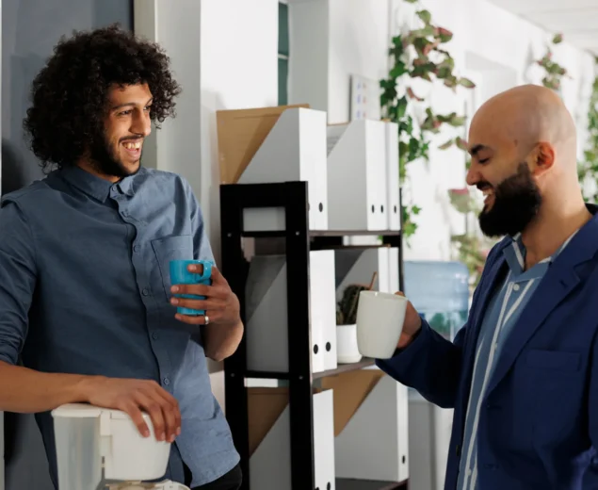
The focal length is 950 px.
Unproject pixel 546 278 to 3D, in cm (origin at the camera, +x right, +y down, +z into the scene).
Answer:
(42, 6, 162)

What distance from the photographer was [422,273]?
410cm

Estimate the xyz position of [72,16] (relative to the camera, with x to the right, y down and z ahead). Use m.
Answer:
(-0.58, -0.58, 2.44)

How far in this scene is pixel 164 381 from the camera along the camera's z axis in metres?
1.84

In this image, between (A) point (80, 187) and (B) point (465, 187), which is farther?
(B) point (465, 187)

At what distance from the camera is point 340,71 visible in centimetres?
378

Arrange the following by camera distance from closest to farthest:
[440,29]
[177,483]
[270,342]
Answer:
[177,483]
[270,342]
[440,29]

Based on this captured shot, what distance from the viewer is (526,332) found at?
161 cm

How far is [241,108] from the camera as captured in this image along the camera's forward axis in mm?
2736

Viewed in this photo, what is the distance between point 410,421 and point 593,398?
6.89 ft

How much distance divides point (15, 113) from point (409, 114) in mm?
2359

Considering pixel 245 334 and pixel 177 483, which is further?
pixel 245 334

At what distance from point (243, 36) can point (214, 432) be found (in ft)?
4.34

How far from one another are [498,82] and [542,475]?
416 cm

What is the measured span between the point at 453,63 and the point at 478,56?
698mm

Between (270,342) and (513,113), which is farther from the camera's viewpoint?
(270,342)

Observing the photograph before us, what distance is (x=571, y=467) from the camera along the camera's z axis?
156 centimetres

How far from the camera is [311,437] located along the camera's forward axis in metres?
2.48

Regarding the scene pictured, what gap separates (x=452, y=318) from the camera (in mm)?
4121

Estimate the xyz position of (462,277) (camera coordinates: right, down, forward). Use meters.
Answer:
(0.76, 0.15, 4.43)

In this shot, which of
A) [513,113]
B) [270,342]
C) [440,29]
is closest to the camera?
[513,113]

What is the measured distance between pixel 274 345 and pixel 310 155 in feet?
1.71

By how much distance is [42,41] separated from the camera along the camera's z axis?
7.71 feet
